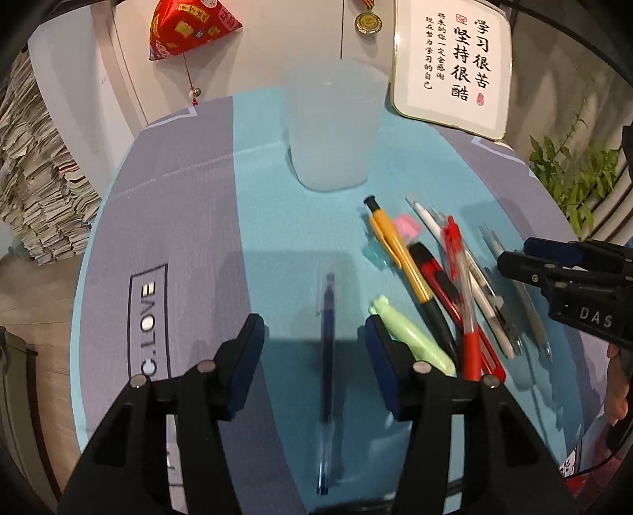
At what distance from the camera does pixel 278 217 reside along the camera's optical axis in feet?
0.598

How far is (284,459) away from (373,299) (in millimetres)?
112

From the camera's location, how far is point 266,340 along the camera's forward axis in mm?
136

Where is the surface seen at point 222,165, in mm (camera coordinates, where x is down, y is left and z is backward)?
(-92, 95, -215)

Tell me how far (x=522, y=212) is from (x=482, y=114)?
166mm

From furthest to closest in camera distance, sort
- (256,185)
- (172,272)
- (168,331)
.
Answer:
1. (256,185)
2. (172,272)
3. (168,331)

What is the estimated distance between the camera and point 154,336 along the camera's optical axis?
0.432ft

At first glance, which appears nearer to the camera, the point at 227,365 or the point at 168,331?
the point at 227,365

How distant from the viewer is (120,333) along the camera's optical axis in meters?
0.130

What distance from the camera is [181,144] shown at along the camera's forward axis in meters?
0.242

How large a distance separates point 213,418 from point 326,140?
0.541ft

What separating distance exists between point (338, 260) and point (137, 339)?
0.155 meters

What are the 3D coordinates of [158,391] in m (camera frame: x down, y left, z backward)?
(0.048, 0.058, -0.064)

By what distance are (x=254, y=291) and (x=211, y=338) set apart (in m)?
0.041

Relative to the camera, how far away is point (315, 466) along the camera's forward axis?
9.7cm

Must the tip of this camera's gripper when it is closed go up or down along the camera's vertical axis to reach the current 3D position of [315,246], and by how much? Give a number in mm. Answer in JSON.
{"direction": "up", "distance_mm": 43}

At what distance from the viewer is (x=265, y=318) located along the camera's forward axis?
0.143 m

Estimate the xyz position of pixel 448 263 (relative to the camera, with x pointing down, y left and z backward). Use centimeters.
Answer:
(0.3, -9.6, -16.2)

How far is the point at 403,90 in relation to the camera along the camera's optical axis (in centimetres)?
24.9

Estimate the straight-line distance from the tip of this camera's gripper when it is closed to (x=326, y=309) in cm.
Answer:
1.7

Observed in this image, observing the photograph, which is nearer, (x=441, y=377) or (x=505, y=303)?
(x=441, y=377)

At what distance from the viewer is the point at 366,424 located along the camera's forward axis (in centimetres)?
11.0

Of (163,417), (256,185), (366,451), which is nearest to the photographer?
(163,417)

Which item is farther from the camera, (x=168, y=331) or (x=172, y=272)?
(x=172, y=272)

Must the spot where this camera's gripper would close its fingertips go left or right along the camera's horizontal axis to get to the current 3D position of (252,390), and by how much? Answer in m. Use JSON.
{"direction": "left", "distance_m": 0.037}

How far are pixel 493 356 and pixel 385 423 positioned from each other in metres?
0.085

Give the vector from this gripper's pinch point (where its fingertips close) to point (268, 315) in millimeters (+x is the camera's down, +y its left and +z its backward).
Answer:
(0, 30, -13)
